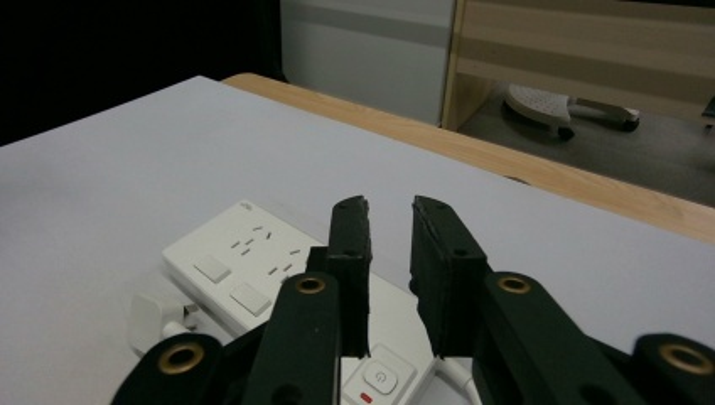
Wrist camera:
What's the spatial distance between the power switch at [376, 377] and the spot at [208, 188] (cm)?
About 27.3 cm, straight-line.
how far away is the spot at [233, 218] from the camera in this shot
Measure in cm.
Estimated at 31.3 cm.
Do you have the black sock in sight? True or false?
False.
